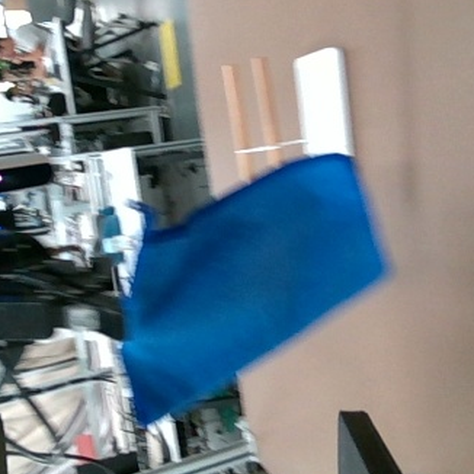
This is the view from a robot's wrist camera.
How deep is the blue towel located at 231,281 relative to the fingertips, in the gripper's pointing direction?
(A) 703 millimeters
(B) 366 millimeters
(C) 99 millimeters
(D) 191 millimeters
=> (D) 191 millimeters
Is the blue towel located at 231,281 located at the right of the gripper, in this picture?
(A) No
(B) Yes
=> (B) Yes
